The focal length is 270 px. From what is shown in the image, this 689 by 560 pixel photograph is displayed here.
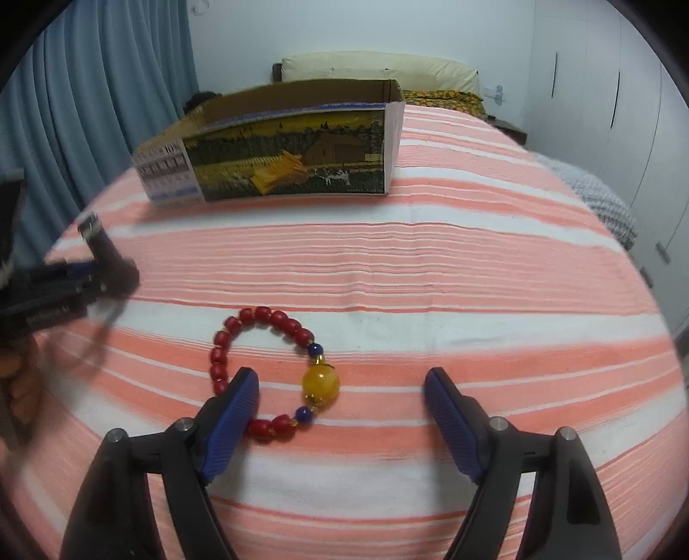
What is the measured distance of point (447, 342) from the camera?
0.393ft

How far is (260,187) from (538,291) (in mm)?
228

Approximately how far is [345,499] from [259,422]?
4.7cm

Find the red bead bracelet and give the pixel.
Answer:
[267, 370]

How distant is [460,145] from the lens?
0.954 ft

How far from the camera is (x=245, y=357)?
123mm

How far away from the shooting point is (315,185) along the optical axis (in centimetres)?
20.5

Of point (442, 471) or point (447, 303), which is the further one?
point (447, 303)

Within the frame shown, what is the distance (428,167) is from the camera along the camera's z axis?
23.9 centimetres

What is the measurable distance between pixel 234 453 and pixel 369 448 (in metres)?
0.06

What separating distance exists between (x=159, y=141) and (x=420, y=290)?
0.32m

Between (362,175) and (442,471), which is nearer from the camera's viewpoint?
(442,471)

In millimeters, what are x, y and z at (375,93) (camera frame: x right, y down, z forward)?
(46, -258, 260)

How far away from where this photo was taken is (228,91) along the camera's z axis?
5.195 feet

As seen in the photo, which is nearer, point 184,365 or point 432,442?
point 432,442

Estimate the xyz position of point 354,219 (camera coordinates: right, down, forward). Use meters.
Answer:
(0.011, -0.058, 0.186)

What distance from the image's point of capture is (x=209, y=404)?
0.08 metres

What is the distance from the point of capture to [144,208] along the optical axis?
0.25 m
